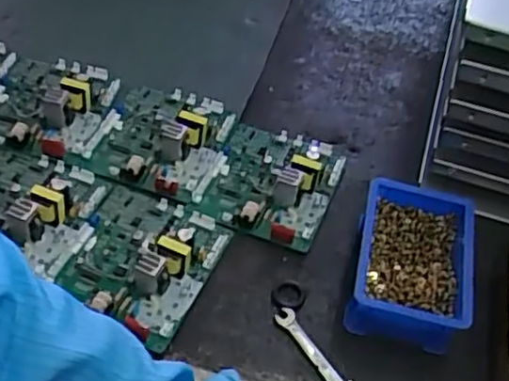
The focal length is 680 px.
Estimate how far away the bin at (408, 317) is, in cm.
63.2
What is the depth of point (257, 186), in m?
0.690
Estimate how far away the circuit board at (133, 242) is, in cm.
62.0
